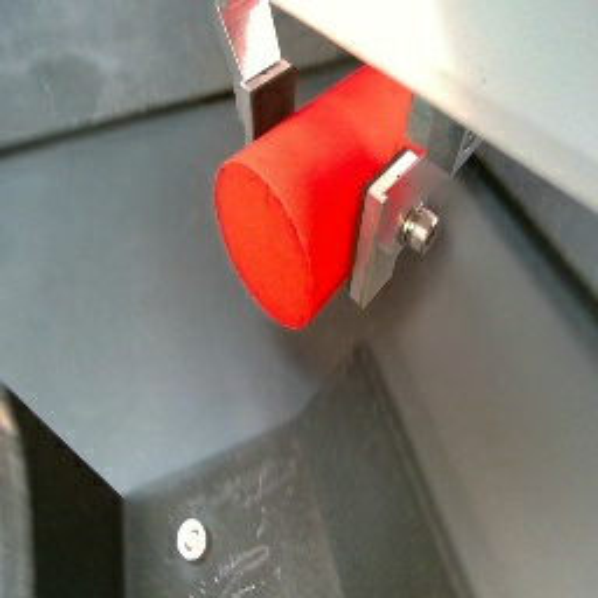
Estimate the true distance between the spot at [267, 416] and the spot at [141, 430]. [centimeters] Approximately 5.5 cm.
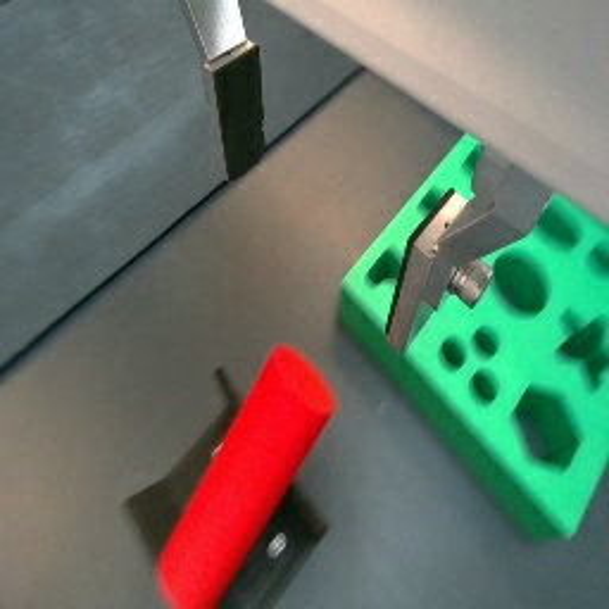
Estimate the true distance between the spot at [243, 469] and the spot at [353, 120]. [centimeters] Approximately 38.1 cm.
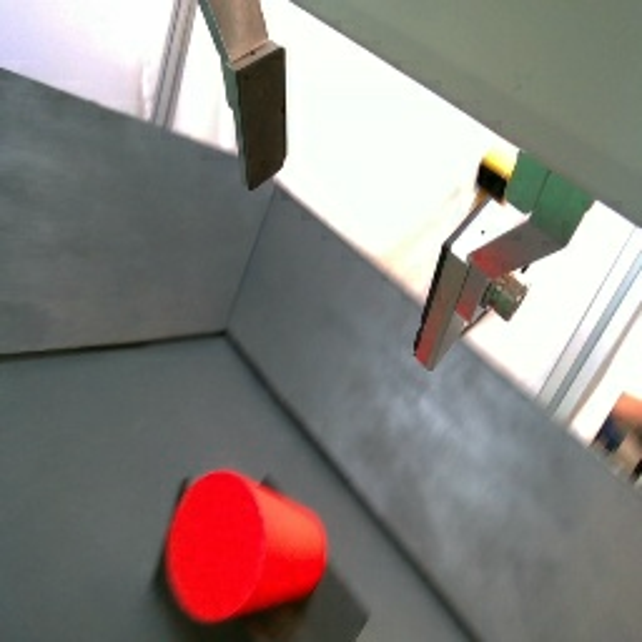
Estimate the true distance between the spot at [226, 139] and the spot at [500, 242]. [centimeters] Approximately 92.4 cm.
